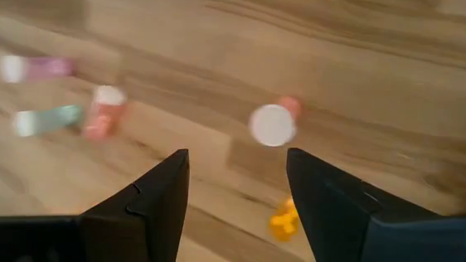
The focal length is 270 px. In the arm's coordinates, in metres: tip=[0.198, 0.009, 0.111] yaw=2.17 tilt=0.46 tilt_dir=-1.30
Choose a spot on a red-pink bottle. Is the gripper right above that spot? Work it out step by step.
Red-pink bottle: at (271, 123)
Going straight down, the gripper lands at: (280, 120)
Gap right in the image ≈ -0.005 m
Gap up in the image ≈ -0.002 m
Image right, in the arm's axes = (cos(yaw), sin(yaw)) = (cos(2.17), sin(2.17)) = (-0.564, 0.826)
Image up, in the arm's axes = (-sin(yaw), cos(yaw)) = (-0.826, -0.564)
Move = gap right * image right + gap up * image up = -0.005 * (-0.564, 0.826) + (-0.002) * (-0.826, -0.564) = (0.004, -0.003) m
New position = tip + move = (0.198, 0.009) + (0.004, -0.003) = (0.202, 0.006) m
Distance to move = sqrt(0.004^2 + (-0.003)^2) = 0.005 m
Lined up (within 0.02 m)? 0.005 < 0.02, so yes
